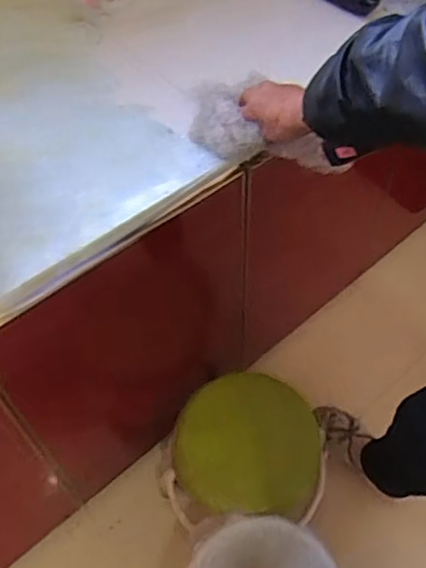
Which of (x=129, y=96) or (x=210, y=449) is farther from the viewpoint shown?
(x=210, y=449)

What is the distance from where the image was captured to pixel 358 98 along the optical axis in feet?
1.59

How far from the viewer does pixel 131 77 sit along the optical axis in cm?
89.7

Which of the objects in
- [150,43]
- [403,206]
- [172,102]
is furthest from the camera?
[403,206]

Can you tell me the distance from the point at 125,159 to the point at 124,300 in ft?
1.54

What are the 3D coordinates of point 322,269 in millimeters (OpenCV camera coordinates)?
(263, -37, 1422)

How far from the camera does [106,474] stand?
1.24 m

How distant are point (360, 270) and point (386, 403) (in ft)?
1.05

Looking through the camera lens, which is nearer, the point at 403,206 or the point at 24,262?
the point at 24,262

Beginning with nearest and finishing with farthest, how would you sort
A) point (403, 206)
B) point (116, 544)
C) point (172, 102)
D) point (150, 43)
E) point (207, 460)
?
point (172, 102), point (150, 43), point (207, 460), point (116, 544), point (403, 206)

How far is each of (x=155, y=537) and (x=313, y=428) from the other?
37.4 cm

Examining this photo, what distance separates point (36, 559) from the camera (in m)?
1.19

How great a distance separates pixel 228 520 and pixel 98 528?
35.2 centimetres

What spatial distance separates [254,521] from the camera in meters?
0.97

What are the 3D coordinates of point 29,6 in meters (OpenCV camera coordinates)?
(-0.299, -0.452, 0.950)

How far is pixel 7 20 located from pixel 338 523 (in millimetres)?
1045

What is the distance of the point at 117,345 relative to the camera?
3.965 feet

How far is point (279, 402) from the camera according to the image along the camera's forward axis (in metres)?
1.19

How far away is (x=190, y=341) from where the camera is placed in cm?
128.2

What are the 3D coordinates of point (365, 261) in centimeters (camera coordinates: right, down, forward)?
(38.6, -5.7, 148.9)

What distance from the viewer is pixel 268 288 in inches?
53.39

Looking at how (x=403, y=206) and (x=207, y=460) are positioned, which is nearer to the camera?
(x=207, y=460)

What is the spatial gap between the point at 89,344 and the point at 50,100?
515 millimetres
